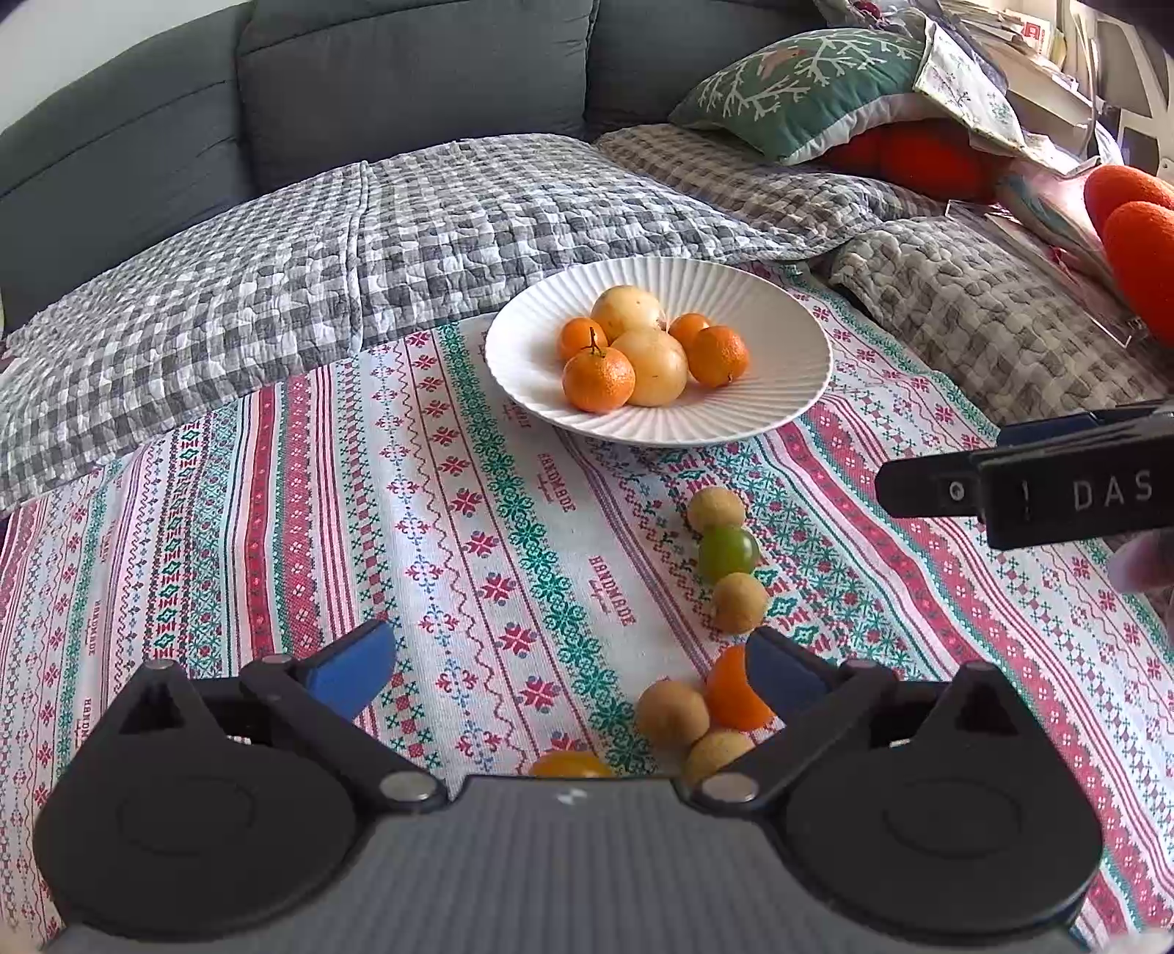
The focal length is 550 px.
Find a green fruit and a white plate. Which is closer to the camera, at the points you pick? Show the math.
Green fruit: pixel (727, 551), depth ≈ 23.8 cm
White plate: pixel (789, 346), depth ≈ 31.8 cm
Depths: 23.8 < 31.8
Closer to the camera: green fruit
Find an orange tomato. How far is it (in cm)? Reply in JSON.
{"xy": [731, 700], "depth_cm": 19.0}
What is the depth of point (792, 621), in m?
0.231
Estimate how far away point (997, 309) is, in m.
0.309
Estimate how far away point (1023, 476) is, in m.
0.099
